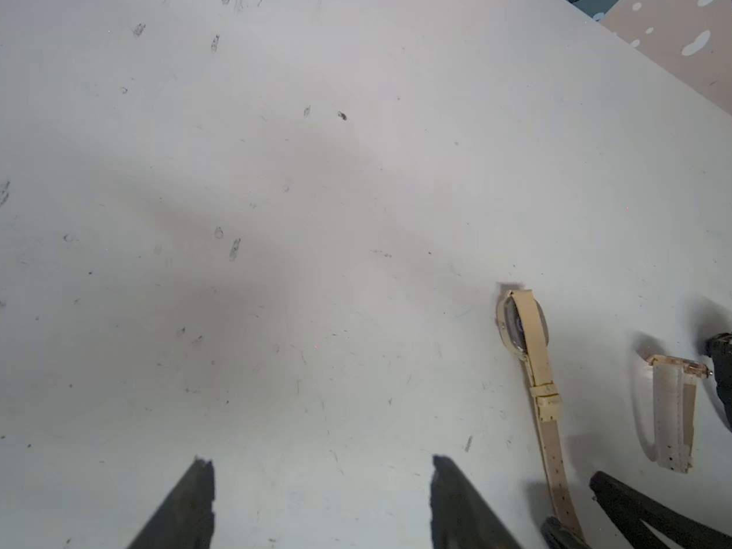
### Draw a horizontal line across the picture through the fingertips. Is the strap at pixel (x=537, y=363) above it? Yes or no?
Yes

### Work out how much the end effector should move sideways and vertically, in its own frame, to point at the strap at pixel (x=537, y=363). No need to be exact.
Right by 13 cm, down by 7 cm

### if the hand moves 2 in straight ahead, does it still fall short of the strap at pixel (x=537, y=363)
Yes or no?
Yes

